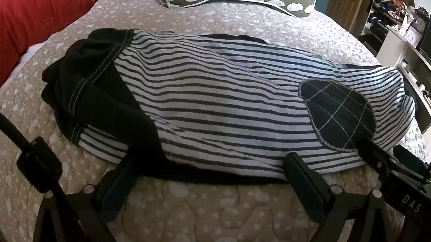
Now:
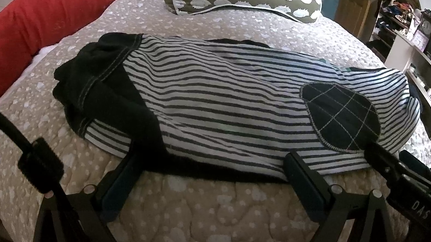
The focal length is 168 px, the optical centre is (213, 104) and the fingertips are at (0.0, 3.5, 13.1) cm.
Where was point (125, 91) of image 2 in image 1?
[118, 93]
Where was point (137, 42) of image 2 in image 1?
[129, 38]
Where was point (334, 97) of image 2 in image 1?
[331, 95]
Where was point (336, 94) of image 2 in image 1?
[333, 91]
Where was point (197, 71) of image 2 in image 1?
[193, 70]
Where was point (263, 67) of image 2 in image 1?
[261, 64]
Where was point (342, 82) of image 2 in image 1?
[338, 79]
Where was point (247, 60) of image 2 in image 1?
[244, 56]
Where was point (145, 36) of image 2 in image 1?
[136, 32]
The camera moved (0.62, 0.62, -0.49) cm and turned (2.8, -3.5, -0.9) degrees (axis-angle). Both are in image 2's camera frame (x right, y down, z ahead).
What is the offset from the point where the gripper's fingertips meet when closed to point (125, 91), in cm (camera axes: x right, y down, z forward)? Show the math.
In image 1: (118, 93)
Lens distortion: too large to triangulate
Depth: about 11.9 cm
Right of the camera: about -6.9 cm
Down from the camera: about -1.0 cm
From the fingertips = (right, down, depth) - fingertips = (-6.9, -1.0, 11.9) - (0.0, 3.5, 13.1) = (-6.9, -4.5, -1.2) cm
Between the fingers? no
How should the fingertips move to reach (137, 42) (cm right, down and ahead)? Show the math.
In image 1: (129, 38)
Lens distortion: too large to triangulate
Depth: about 16.1 cm
Right of the camera: about -8.3 cm
Down from the camera: about -6.8 cm
From the fingertips = (right, down, depth) - fingertips = (-8.3, -6.8, 16.1) - (0.0, 3.5, 13.1) = (-8.3, -10.3, 3.0) cm
Between the fingers? no
